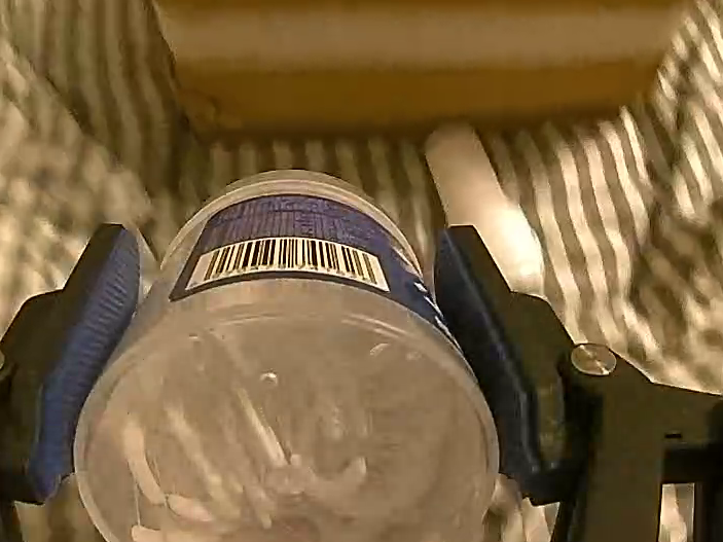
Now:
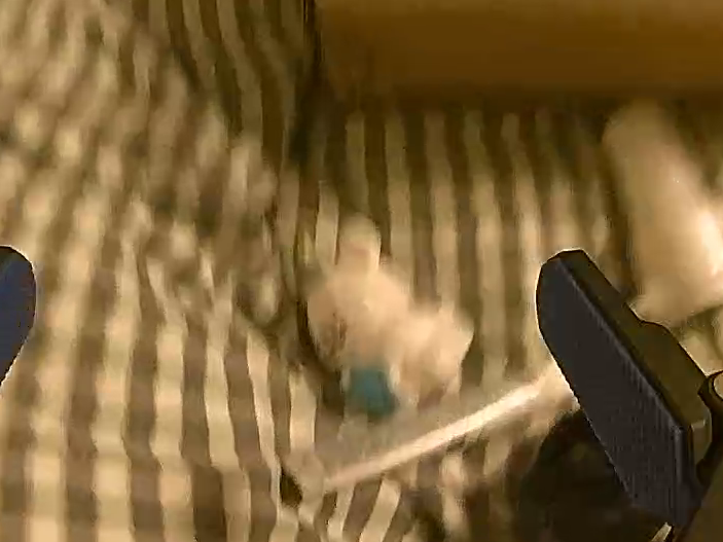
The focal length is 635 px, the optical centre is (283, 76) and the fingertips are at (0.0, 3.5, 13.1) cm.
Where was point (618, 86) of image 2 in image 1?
[441, 115]
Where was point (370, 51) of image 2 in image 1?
[217, 100]
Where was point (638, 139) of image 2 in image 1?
[452, 158]
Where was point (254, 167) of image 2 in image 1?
[131, 189]
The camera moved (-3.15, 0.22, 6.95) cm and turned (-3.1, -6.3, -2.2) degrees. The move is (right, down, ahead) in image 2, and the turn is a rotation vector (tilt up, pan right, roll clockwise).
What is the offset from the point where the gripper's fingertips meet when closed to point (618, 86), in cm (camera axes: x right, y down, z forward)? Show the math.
Same point in image 1: (441, 115)
Lens distortion: too large to triangulate
Depth by eye ≈ 25.3 cm
Right of the camera ≈ 14.9 cm
Down from the camera ≈ 0.5 cm
Offset = (right, down, depth) − fingertips = (14.9, 0.5, 25.3) − (0.0, 3.5, 13.1) = (14.9, -3.0, 12.2) cm
Between the fingers? no
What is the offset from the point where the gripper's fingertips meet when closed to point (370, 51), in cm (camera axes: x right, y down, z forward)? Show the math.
Same point in image 1: (217, 100)
Lens distortion: small
Without the rotation = (217, 100) rotated by (3.1, 6.3, 2.2) degrees = (287, 64)
Parallax in x = 287 − 370 = -83 px
Pixels from centre = 287 − 283 = 4 px
Depth = (focal length × move right − pixels from centre × move ahead) ÷ parallax = (635 × (-3.15) − 4 × 6.95) ÷ (-83) = (-2000.25 − 27.8) ÷ (-83) = -2028.05 ÷ (-83) = 24.4 cm
Right of the camera = (x − centre x) × depth ÷ focal length = (370 − 283) × 24.4 ÷ 635 = 3.3 cm
Down from the camera = (y − centre y) × depth ÷ focal length = (51 − 76) × 24.4 ÷ 635 = -1.0 cm
Offset = (right, down, depth) − fingertips = (3.3, -1.0, 24.4) − (0.0, 3.5, 13.1) = (3.3, -4.5, 11.3) cm
Between the fingers? no
